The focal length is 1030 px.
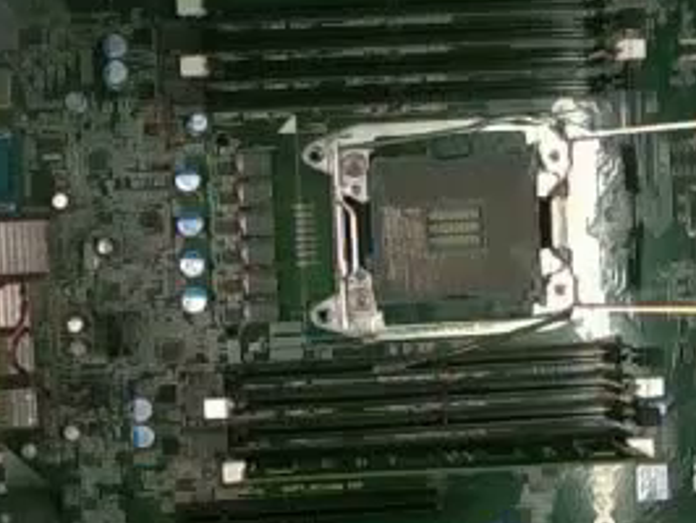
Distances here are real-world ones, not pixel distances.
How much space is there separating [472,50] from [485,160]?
0.038 m

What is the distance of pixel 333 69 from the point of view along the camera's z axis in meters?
0.357

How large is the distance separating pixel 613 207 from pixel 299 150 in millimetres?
111

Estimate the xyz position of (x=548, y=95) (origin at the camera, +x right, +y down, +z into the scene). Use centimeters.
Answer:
(6.9, -5.8, 36.5)

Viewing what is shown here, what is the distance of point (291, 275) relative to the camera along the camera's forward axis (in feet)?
1.177

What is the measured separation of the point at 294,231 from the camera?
0.358 m

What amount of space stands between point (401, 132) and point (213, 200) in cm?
6.9

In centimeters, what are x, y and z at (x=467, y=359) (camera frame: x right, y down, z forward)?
(4.1, 3.4, 36.6)

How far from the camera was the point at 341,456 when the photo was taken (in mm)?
360

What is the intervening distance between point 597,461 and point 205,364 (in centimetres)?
13.9

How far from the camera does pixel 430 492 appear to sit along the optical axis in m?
0.363

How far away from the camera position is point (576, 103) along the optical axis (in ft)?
1.201

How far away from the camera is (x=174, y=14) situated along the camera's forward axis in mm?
349

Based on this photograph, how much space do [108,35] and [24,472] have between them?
0.151 meters

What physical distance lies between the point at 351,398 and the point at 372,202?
0.225ft

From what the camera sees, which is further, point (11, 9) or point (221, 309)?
point (221, 309)

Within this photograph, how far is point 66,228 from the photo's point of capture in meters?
0.350

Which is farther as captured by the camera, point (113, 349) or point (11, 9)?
point (113, 349)

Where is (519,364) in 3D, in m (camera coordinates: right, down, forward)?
(0.059, 0.036, 0.367)

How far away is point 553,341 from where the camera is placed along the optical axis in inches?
14.50
